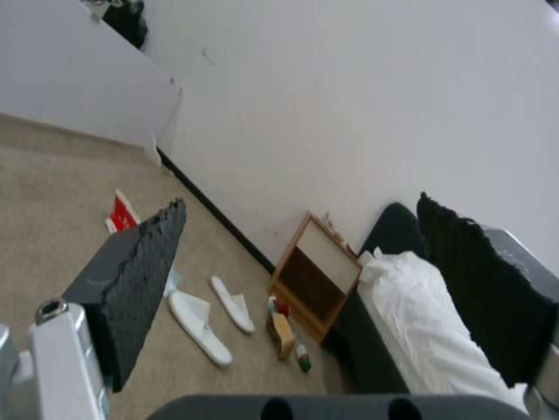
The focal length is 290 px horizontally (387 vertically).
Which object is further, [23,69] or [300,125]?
[300,125]

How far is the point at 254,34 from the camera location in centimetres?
193.3

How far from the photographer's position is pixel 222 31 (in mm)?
1957

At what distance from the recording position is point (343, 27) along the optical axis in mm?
1851

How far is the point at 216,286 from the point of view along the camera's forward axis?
123.3 centimetres

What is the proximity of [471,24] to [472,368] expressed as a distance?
171.9 cm

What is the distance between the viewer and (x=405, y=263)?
1503 mm

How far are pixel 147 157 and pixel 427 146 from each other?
183.6 cm

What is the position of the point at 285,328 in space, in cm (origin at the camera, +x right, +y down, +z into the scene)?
(2.3, 40.2, 126.5)

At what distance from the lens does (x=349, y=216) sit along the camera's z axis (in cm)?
194.0

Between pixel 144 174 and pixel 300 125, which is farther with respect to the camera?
pixel 300 125

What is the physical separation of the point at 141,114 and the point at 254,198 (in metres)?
0.80

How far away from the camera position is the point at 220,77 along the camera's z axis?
197.0cm

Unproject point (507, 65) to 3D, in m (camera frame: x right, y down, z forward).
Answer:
(1.402, -0.665, 1.743)

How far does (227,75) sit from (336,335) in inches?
58.95

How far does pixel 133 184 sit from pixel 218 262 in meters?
0.52

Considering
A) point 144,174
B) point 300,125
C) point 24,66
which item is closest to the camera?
point 24,66

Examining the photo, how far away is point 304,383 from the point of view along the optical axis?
1.23 meters

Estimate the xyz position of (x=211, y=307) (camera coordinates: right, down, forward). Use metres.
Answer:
(-0.276, 0.294, 1.122)

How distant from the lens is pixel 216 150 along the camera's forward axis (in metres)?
1.98

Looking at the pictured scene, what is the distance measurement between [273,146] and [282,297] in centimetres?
77.5

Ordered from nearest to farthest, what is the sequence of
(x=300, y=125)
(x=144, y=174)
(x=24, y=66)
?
1. (x=24, y=66)
2. (x=144, y=174)
3. (x=300, y=125)

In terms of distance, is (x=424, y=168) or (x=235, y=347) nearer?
(x=235, y=347)
